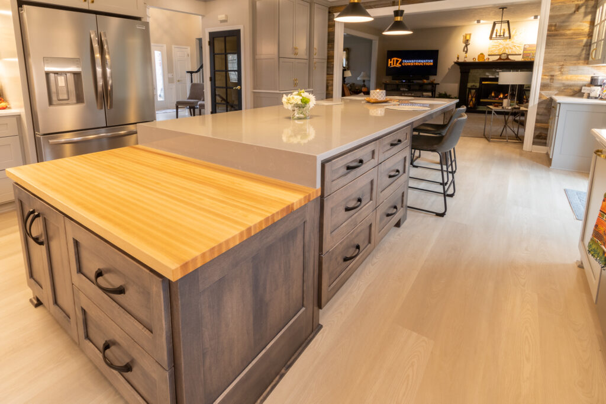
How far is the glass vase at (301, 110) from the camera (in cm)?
243.9
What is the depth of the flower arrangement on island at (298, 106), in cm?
237.7
